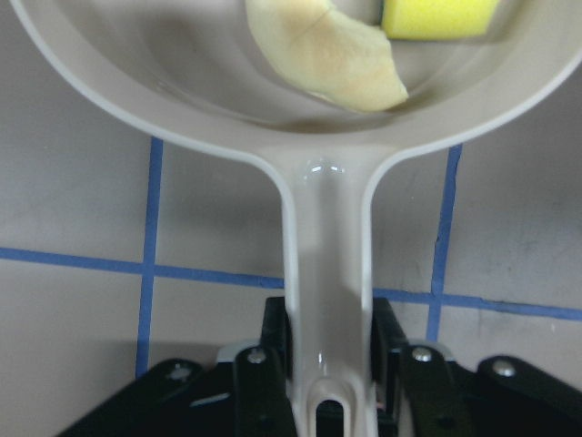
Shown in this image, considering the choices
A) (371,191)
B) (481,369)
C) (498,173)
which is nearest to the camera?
(481,369)

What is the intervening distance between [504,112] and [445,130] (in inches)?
0.80

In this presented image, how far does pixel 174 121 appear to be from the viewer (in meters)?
0.159

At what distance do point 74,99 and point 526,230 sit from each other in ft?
1.252

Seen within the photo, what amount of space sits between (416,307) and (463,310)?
3.9cm

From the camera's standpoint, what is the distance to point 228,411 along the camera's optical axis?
8.1 centimetres

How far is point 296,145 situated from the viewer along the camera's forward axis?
0.501 ft

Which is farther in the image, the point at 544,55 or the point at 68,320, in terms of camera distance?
the point at 68,320

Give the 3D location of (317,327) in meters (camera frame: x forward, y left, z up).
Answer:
(0.147, -0.007, -0.038)

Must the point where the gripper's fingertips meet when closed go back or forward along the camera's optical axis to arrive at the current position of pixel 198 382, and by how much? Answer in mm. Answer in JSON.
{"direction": "back", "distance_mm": 54}

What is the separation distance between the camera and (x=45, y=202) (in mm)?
349

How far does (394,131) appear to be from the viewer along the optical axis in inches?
6.87

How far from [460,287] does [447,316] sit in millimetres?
27

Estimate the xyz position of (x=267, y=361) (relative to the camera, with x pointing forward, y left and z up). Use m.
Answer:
(0.109, 0.008, -0.037)

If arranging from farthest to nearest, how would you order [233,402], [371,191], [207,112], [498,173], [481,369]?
1. [498,173]
2. [207,112]
3. [371,191]
4. [481,369]
5. [233,402]

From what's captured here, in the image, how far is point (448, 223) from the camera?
347 millimetres

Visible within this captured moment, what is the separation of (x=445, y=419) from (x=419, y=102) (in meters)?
0.153

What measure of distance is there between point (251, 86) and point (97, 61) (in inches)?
2.59

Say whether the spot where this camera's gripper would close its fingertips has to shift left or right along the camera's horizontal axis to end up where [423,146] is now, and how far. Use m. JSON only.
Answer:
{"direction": "right", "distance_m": 0.032}

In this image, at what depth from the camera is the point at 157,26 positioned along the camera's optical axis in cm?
18.8

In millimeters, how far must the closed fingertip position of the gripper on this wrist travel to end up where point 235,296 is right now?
206

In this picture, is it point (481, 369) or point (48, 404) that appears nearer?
point (481, 369)

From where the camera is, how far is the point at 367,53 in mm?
196

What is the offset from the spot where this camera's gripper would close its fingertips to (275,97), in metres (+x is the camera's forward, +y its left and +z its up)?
(0.042, 0.022, 0.095)

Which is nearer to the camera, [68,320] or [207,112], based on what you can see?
[207,112]

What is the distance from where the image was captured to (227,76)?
0.646ft

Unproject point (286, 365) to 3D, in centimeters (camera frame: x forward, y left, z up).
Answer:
(14.0, 0.4, -4.9)
